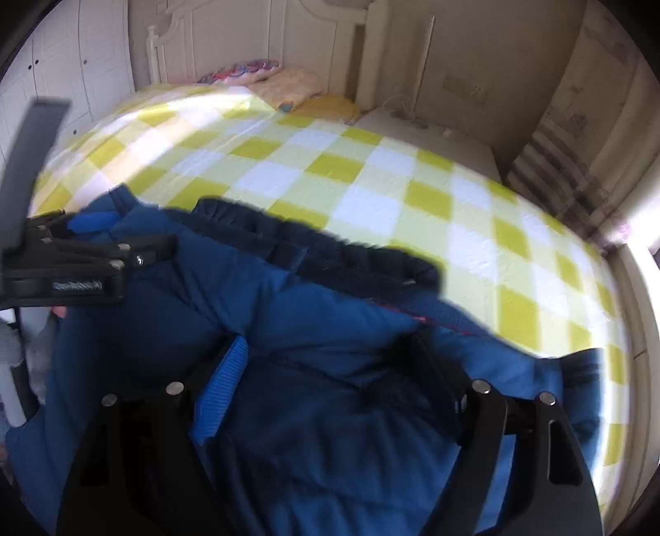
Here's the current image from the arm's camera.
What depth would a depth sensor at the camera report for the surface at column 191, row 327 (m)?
0.108
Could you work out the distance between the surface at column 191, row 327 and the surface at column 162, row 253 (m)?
0.052
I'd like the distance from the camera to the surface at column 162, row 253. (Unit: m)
0.126
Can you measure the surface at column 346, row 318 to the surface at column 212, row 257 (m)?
0.078
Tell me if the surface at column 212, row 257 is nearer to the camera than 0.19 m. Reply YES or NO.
YES
